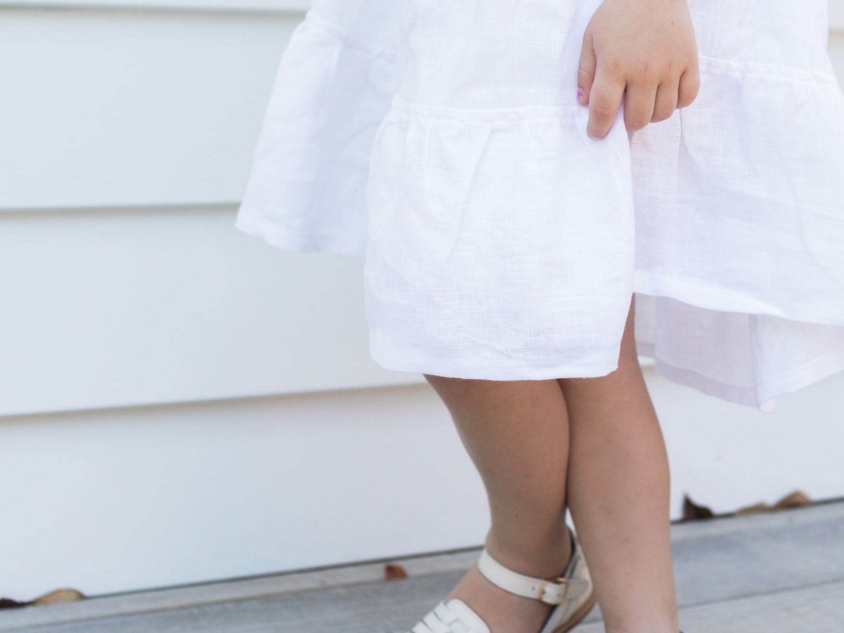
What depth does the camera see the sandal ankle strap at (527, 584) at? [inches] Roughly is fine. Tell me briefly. The camera sees the sandal ankle strap at (527, 584) at a depth of 47 inches.
